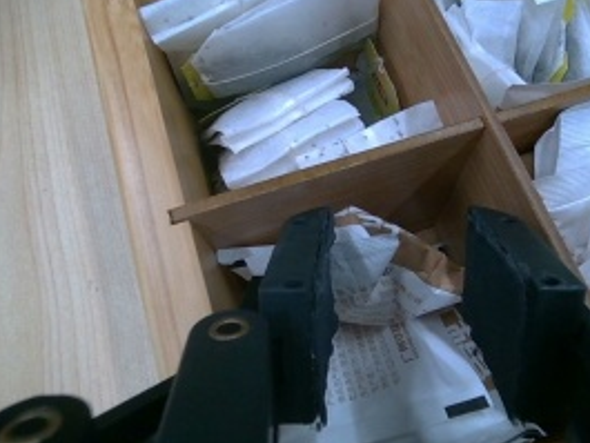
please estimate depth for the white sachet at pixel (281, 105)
Roughly 5.2 in
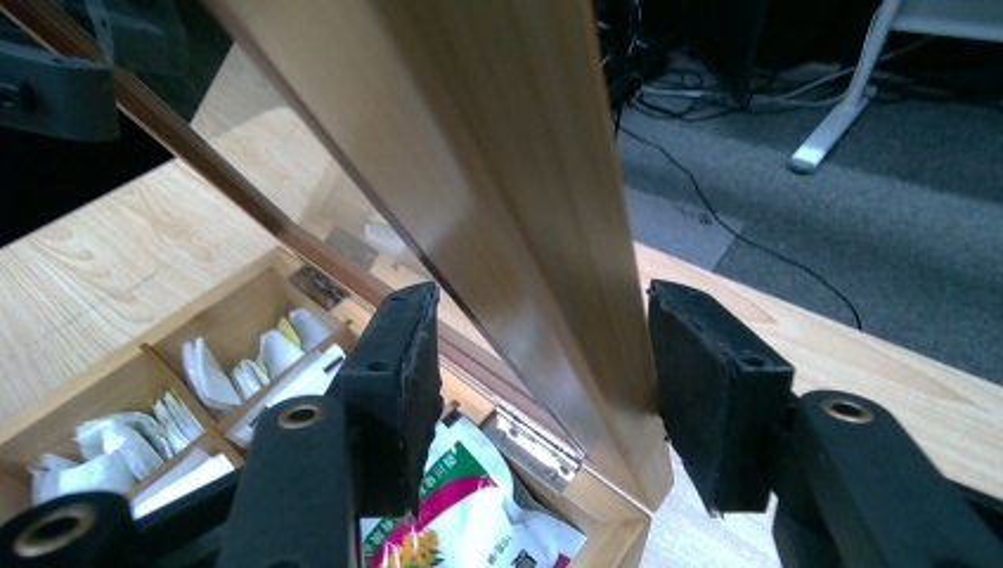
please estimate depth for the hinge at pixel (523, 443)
Roughly 7.3 in
